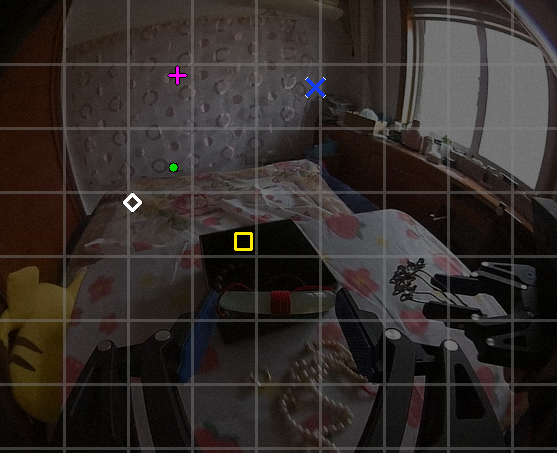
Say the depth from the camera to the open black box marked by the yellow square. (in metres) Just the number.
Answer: 0.29
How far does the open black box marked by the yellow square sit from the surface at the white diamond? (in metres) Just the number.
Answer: 0.95
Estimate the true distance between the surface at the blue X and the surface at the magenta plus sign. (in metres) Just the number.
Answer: 1.33
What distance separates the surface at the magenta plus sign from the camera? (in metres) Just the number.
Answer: 1.33
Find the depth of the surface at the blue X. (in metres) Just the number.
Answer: 1.85
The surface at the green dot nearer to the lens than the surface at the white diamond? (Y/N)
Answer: N
